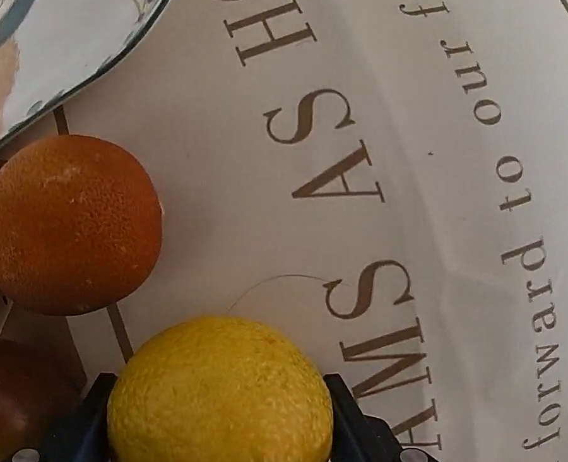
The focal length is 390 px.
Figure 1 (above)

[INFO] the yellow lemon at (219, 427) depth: 7.4 centimeters
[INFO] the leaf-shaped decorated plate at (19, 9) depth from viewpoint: 13.1 centimeters
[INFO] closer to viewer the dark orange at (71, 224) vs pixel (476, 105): the dark orange at (71, 224)
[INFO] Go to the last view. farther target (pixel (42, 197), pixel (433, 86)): pixel (433, 86)
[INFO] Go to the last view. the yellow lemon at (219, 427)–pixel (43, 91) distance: 13.4 centimeters
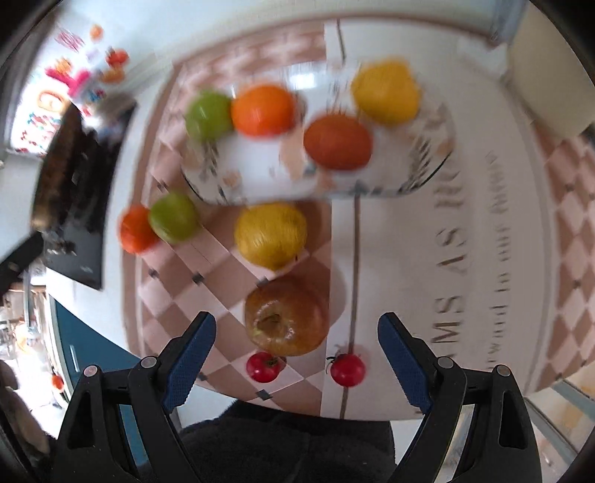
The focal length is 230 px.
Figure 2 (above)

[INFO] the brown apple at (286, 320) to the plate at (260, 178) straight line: 13.8 centimeters
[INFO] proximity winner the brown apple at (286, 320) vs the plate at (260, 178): the brown apple
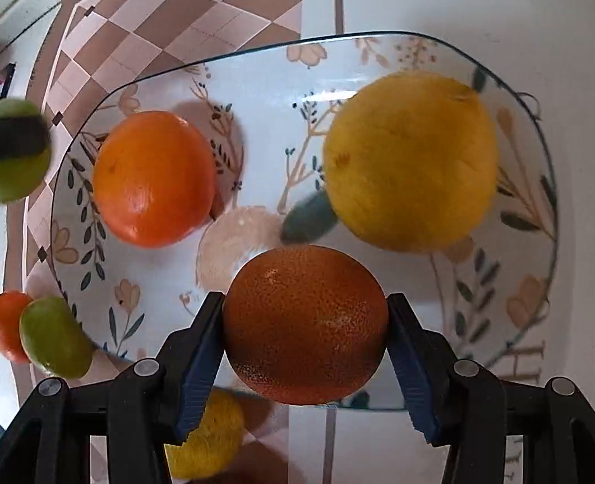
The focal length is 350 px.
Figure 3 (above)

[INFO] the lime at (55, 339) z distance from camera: 17.8 centimeters
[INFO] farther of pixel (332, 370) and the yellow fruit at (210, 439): the yellow fruit at (210, 439)
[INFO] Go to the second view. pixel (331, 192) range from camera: 17.7 centimeters
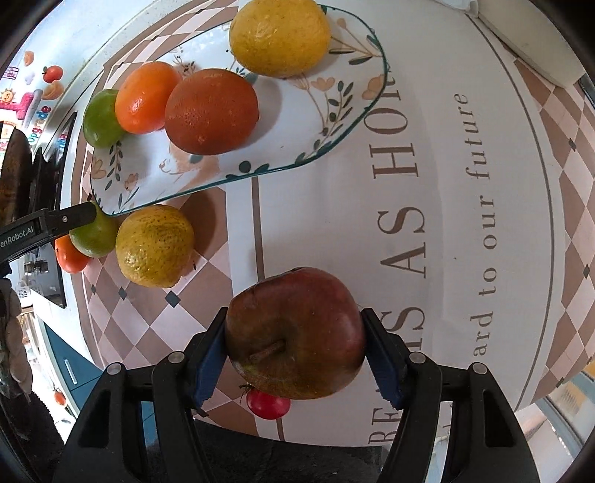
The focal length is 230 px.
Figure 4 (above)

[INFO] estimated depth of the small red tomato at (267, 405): 12.8 centimeters
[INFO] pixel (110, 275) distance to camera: 19.4 centimeters
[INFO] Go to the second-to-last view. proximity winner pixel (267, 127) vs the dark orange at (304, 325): the dark orange at (304, 325)
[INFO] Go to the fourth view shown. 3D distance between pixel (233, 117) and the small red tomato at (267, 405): 17.2 centimeters
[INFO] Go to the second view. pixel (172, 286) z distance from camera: 25.2 centimeters
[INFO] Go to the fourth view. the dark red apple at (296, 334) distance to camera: 8.1 centimeters
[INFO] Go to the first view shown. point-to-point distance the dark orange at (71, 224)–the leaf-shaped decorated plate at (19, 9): 13.6 centimeters
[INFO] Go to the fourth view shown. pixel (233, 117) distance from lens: 9.8 centimeters
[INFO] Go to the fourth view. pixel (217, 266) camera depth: 15.4 centimeters
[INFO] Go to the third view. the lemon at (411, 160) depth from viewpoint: 8.7 centimeters
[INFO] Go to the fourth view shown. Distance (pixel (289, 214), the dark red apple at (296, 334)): 7.9 centimeters
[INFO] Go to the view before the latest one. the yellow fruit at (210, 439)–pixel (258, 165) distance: 13.2 centimeters
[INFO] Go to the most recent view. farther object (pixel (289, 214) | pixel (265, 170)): pixel (289, 214)
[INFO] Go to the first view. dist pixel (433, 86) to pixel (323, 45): 4.0 centimeters
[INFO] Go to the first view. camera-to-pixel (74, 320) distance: 13.2 centimeters
